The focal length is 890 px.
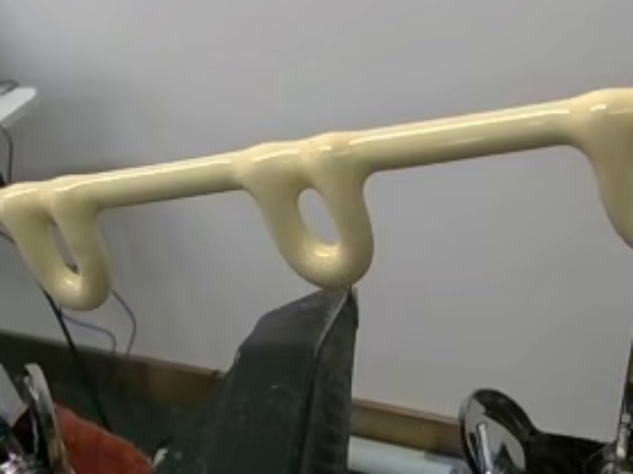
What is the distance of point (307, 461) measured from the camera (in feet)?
0.23

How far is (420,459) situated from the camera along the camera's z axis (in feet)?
3.82

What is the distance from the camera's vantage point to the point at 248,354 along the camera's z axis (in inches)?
3.21

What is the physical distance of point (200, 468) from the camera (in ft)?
0.23

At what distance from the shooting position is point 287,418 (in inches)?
2.84
